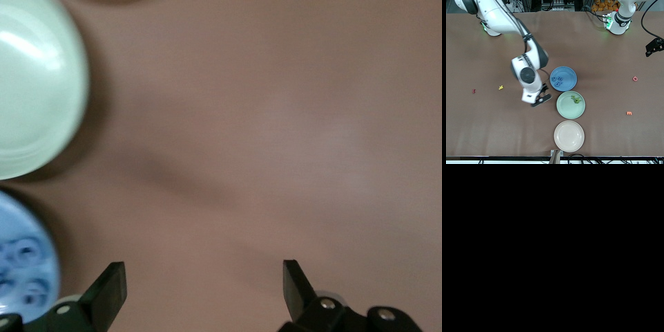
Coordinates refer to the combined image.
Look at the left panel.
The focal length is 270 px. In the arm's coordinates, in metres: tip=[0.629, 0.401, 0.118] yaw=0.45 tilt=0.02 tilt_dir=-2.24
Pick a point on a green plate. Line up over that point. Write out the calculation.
Green plate: pixel (35, 90)
Going straight down, the gripper lands at: (213, 210)
Offset right in the picture ≈ -0.173 m
Offset up in the picture ≈ 0.123 m
Picture right, in the arm's axes = (cos(yaw), sin(yaw)) = (cos(0.45), sin(0.45)) = (0.900, 0.435)
Picture up, in the arm's axes = (-sin(yaw), cos(yaw)) = (-0.435, 0.900)
Move = offset right × picture right + offset up × picture up = -0.173 × (0.900, 0.435) + 0.123 × (-0.435, 0.900) = (-0.209, 0.035) m
New position = tip + move = (0.629, 0.401) + (-0.209, 0.035) = (0.420, 0.436) m
Distance to move = √((-0.209)² + 0.035²) = 0.212 m
Lined up to begin with (within 0.02 m)? 0.212 ≥ 0.02, so no
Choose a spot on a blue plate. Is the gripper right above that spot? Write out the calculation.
Blue plate: pixel (28, 221)
Going straight down, the gripper lands at: (213, 210)
Offset right in the picture ≈ -0.195 m
Offset up in the picture ≈ -0.010 m
Picture right, in the arm's axes = (cos(yaw), sin(yaw)) = (cos(0.45), sin(0.45)) = (0.900, 0.435)
Picture up, in the arm's axes = (-sin(yaw), cos(yaw)) = (-0.435, 0.900)
Move = offset right × picture right + offset up × picture up = -0.195 × (0.900, 0.435) + (-0.010) × (-0.435, 0.900) = (-0.171, -0.094) m
New position = tip + move = (0.629, 0.401) + (-0.171, -0.094) = (0.458, 0.307) m
Distance to move = √((-0.171)² + (-0.094)²) = 0.195 m
Lined up (within 0.02 m)? 0.195 ≥ 0.02, so no
